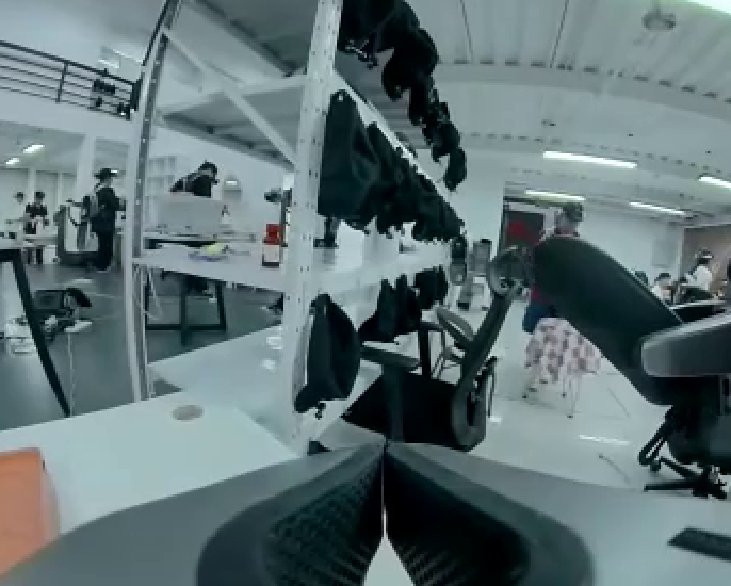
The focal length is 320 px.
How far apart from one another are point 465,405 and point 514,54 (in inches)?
115.74

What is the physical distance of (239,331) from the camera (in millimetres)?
2560

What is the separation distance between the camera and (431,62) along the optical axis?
85.3 cm

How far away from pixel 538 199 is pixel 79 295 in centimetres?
577.4

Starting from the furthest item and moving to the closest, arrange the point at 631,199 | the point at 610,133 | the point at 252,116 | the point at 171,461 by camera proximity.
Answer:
the point at 631,199, the point at 610,133, the point at 252,116, the point at 171,461

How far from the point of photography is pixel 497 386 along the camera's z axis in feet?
8.40

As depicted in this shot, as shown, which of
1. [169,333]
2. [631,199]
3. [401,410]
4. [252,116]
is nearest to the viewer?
[252,116]

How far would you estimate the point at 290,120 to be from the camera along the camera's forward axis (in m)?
0.78

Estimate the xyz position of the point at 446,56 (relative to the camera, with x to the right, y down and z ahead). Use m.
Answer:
(0.739, -2.193, 2.538)

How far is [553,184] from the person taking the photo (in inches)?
172.36

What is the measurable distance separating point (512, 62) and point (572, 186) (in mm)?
2606

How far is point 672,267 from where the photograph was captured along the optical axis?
3697mm

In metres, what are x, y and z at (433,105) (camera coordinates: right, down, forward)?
(0.292, -0.814, 1.263)

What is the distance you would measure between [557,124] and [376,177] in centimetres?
416.7

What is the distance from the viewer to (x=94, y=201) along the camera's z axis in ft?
11.09

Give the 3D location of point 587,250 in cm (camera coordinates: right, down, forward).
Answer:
(16.1, -3.1, 20.6)

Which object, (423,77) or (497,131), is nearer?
(423,77)

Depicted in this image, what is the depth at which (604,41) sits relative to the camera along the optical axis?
1754 millimetres

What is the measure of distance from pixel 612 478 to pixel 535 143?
4.39 metres

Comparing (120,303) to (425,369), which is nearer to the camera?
(425,369)

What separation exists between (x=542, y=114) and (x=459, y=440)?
3.87m

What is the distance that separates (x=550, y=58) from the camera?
2.20m

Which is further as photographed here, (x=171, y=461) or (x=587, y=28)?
(x=587, y=28)
